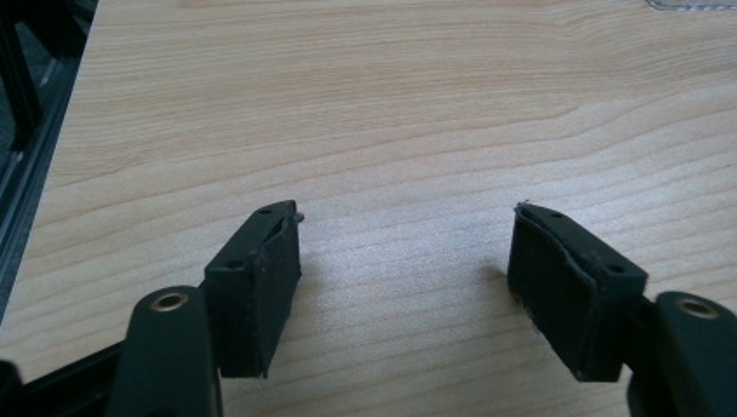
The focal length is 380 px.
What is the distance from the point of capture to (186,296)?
0.214 ft

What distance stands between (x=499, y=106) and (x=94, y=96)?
6.06 inches

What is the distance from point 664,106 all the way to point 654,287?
0.252ft

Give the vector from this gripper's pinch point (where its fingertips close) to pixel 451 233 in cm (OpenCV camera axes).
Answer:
(1.6, 0.0, 0.2)

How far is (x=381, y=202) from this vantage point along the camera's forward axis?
12.1 cm

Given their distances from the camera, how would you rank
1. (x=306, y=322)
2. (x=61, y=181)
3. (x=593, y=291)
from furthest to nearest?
(x=61, y=181) → (x=306, y=322) → (x=593, y=291)

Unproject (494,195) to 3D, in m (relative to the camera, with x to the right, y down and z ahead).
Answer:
(0.041, -0.004, 0.122)

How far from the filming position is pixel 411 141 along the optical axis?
13.3cm

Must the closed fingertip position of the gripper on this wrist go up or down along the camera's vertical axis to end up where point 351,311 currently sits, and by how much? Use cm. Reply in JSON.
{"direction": "down", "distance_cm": 2.1}

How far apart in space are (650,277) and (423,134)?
8.2 cm

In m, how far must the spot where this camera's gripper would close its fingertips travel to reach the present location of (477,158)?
0.040

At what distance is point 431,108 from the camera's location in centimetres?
14.1

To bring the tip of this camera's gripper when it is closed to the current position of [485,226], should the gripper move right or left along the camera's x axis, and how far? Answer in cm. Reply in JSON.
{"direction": "right", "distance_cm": 2.7}

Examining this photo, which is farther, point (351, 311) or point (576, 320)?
point (351, 311)

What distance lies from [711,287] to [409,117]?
105mm

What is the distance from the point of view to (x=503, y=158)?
0.424ft

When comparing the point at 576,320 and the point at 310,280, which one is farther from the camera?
the point at 310,280

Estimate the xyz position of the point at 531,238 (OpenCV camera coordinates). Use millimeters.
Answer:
(36, 7, 84)

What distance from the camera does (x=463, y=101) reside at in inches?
5.62

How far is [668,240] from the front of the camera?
11.4cm

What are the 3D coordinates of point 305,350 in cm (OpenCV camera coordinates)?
(-1.7, 3.7, 9.9)

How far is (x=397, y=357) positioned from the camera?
9.8cm

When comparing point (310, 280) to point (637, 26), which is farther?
point (637, 26)

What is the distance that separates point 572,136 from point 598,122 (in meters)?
0.013

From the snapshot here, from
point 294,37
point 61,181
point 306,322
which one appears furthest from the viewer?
point 294,37

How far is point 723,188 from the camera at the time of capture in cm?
12.4
